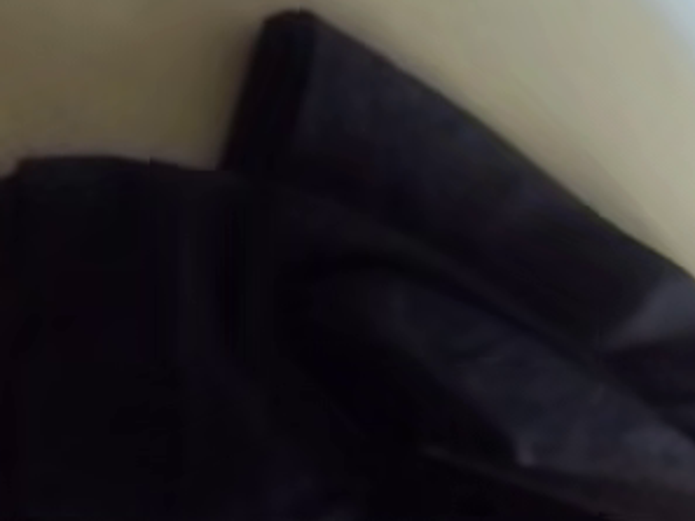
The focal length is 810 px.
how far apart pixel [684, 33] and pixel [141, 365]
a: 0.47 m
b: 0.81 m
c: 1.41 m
a
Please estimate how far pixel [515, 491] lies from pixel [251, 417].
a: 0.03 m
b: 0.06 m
b
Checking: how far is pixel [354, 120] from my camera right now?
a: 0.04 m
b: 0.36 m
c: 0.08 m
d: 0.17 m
d
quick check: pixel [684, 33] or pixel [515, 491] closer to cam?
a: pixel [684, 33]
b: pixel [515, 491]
b
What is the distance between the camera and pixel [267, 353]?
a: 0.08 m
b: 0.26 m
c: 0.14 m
c
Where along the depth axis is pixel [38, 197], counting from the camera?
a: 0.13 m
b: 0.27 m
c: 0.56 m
a
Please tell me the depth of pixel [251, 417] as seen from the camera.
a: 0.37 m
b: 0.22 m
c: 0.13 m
c
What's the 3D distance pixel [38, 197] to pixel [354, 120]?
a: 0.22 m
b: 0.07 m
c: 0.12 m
b
